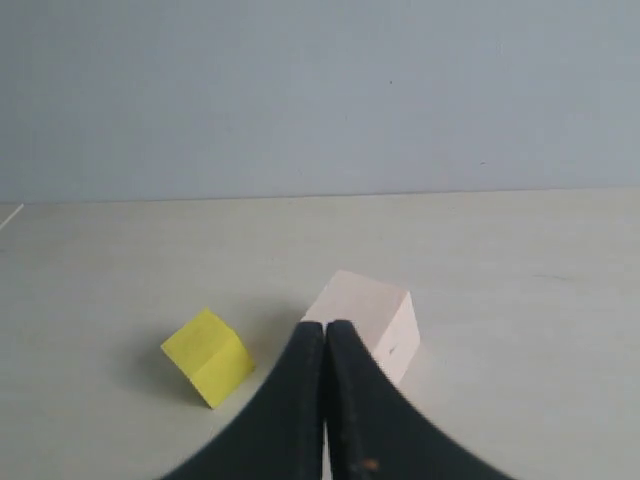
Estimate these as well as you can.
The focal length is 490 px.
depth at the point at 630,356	43.5cm
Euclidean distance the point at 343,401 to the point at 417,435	1.5cm
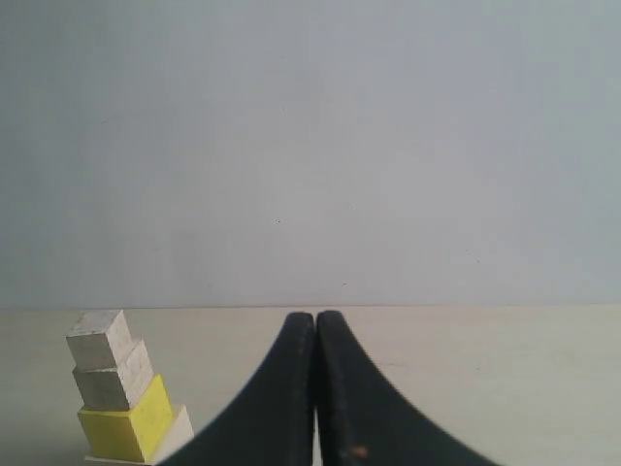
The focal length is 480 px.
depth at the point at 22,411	69.2cm
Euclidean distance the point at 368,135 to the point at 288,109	12.3cm
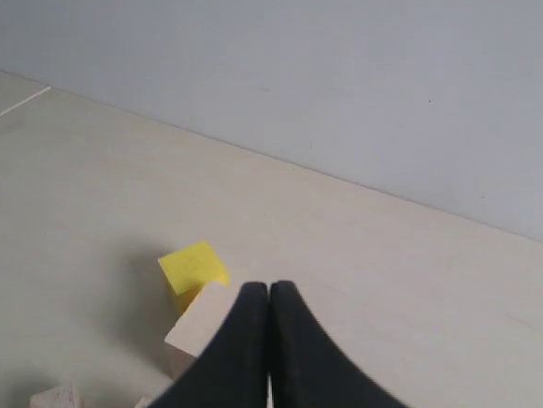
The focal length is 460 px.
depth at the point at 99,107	90.2cm
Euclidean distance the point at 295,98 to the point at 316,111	3.7cm
